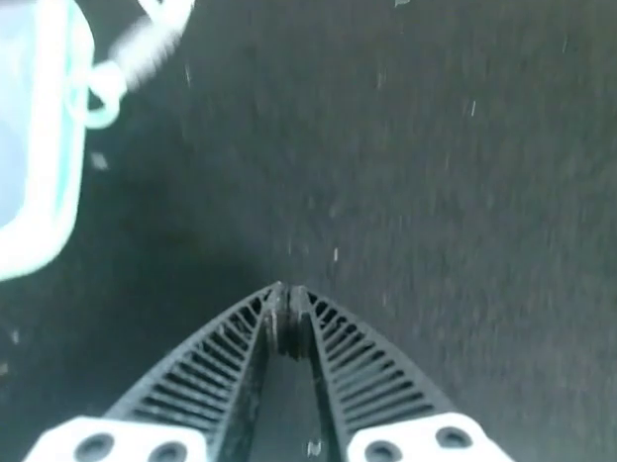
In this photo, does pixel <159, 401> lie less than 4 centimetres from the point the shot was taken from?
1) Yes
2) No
2
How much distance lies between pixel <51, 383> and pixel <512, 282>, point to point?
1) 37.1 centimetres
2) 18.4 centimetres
2
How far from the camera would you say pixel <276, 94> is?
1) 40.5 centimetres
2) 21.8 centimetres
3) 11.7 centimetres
2
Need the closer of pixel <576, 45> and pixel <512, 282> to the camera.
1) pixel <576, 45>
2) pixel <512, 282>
2
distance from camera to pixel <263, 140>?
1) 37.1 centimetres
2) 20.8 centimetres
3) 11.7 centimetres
2
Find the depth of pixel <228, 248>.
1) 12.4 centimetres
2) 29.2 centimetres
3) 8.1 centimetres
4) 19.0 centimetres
4
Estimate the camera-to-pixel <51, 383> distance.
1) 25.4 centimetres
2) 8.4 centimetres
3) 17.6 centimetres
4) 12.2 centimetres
3
